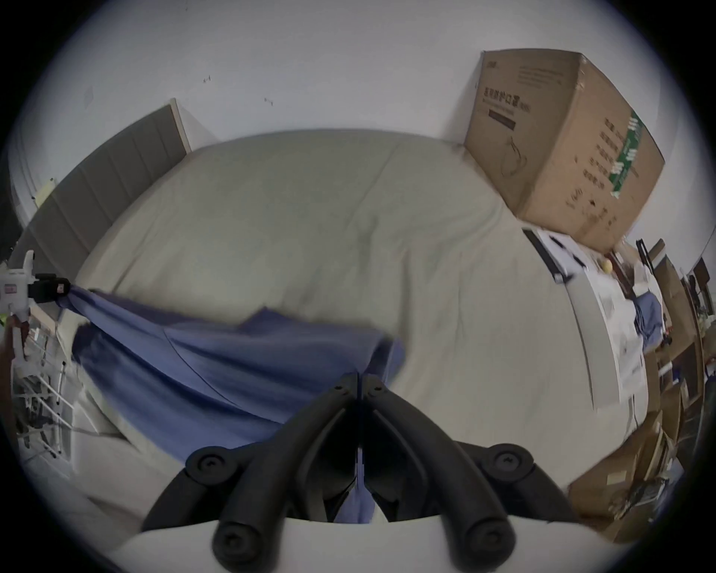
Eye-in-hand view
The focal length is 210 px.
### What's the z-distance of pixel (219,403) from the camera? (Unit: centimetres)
roughly 19.6 centimetres

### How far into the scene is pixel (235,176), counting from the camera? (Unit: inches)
roughly 20.4 inches

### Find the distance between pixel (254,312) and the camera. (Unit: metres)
roughly 0.270 metres

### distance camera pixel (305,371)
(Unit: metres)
roughly 0.213 metres

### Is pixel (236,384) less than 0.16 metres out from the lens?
no

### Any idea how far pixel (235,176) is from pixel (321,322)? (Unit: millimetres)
roughly 561 millimetres

